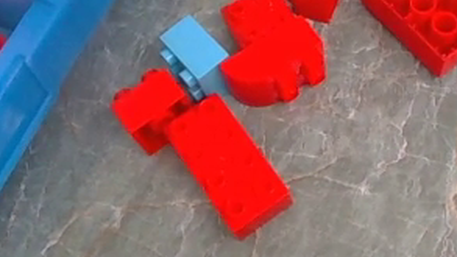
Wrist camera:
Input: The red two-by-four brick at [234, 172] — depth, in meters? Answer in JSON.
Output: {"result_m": 0.282}
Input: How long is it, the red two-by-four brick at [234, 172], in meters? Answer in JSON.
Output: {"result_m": 0.065}
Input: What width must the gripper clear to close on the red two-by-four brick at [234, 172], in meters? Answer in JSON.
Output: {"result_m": 0.031}
